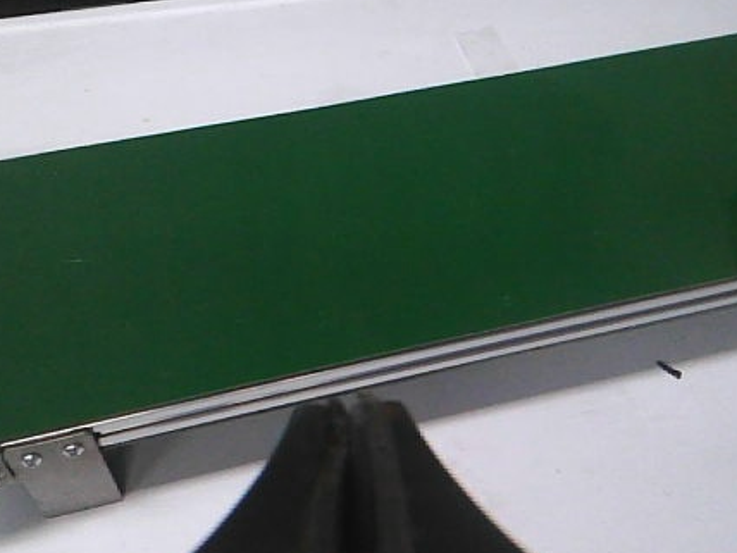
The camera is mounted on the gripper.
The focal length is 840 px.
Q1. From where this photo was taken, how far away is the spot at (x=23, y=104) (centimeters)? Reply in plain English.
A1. The camera is separated from the spot at (x=23, y=104) by 52.1 cm.

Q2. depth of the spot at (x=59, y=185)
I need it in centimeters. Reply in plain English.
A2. Measured from the camera, the spot at (x=59, y=185) is 39.4 cm away.

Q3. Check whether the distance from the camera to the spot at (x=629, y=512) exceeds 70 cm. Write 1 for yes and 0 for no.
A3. 0

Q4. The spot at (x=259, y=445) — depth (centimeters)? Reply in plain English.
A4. The distance from the camera to the spot at (x=259, y=445) is 39.8 cm.

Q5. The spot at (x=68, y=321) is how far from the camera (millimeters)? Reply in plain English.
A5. In this image, the depth of the spot at (x=68, y=321) is roughly 350 mm.

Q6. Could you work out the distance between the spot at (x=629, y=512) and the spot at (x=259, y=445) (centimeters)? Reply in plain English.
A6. The real-world distance between the spot at (x=629, y=512) and the spot at (x=259, y=445) is approximately 17.1 cm.

